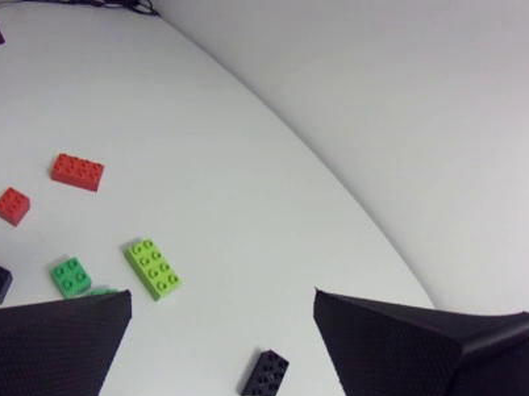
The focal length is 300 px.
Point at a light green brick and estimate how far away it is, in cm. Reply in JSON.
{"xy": [161, 280], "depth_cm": 30.7}
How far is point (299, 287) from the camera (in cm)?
42.3
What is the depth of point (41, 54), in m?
0.45
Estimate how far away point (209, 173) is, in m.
0.47
